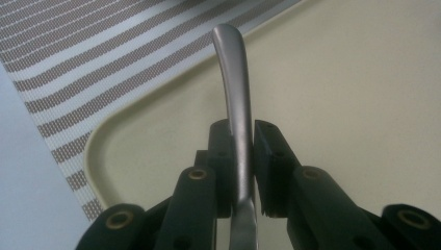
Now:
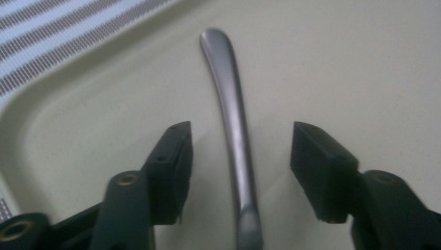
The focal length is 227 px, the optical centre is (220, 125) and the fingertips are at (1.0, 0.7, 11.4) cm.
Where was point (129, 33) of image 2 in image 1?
[179, 79]
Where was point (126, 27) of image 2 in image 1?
[176, 74]
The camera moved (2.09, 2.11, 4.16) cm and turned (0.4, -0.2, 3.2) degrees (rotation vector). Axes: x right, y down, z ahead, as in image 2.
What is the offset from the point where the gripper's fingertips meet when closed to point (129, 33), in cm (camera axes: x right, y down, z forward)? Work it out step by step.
In image 1: (179, 79)
Lens distortion: small
With the camera's turn undone = (179, 79) rotated by (-0.4, 0.2, -3.2) degrees = (177, 83)
Parallax in y = 83 − 33 = 50 px
Pixels from centre = 83 − 125 = -42 px
Depth = (focal length × move down − pixels from centre × move ahead) / parallax = (227 × 2.11 − (-42) × 4.16) / 50 = (478.97 − (-174.72)) / 50 = 653.69 / 50 = 13.1 cm
Right of the camera = (x − centre x) × depth / focal length = (129 − 220) × 13.1 / 227 = -5.3 cm
Down from the camera = (y − centre y) × depth / focal length = (33 − 125) × 13.1 / 227 = -5.3 cm
Offset = (right, down, depth) − fingertips = (-5.3, -5.3, 13.1) − (1.0, 0.7, 11.4) = (-6.3, -6.0, 1.7) cm
Between the fingers? no
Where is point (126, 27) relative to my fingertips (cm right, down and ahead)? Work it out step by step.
In image 1: (176, 74)
Lens distortion: small
With the camera's turn undone = (176, 74) rotated by (-0.4, 0.2, -3.2) degrees = (174, 78)
Parallax in y = 78 − 27 = 51 px
Pixels from centre = 78 − 125 = -47 px
Depth = (focal length × move down − pixels from centre × move ahead) / parallax = (227 × 2.11 − (-47) × 4.16) / 51 = (478.97 − (-195.52)) / 51 = 674.49 / 51 = 13.2 cm
Right of the camera = (x − centre x) × depth / focal length = (126 − 220) × 13.2 / 227 = -5.5 cm
Down from the camera = (y − centre y) × depth / focal length = (27 − 125) × 13.2 / 227 = -5.7 cm
Offset = (right, down, depth) − fingertips = (-5.5, -5.7, 13.2) − (1.0, 0.7, 11.4) = (-6.5, -6.4, 1.8) cm
Between the fingers? no
